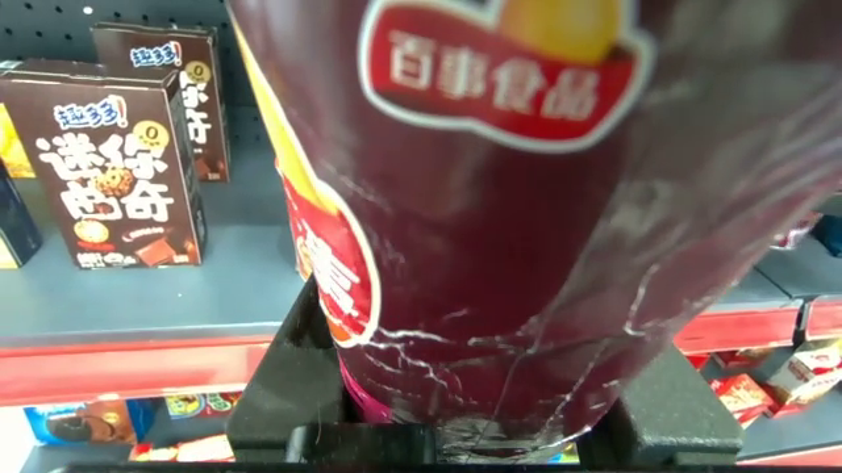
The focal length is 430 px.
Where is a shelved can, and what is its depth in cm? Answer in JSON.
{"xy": [554, 155], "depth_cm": 3.5}
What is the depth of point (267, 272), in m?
0.357
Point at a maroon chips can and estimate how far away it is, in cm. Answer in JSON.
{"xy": [98, 113], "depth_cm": 26.2}
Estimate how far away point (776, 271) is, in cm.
47.7
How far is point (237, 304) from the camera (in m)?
0.327
